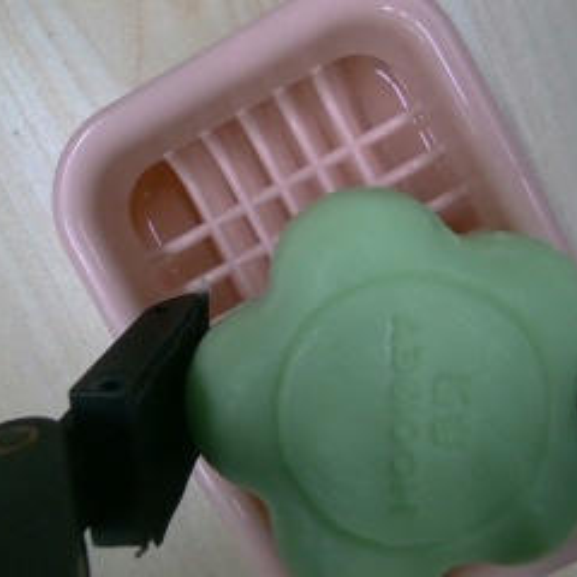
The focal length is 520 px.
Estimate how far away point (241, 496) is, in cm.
10.3
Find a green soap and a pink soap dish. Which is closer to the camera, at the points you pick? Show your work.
Green soap: at (385, 381), depth ≈ 6.6 cm
Pink soap dish: at (335, 102), depth ≈ 11.5 cm
Compare the depths: 6.6 < 11.5
Answer: green soap
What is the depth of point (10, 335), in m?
0.14
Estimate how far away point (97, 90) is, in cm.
12.9
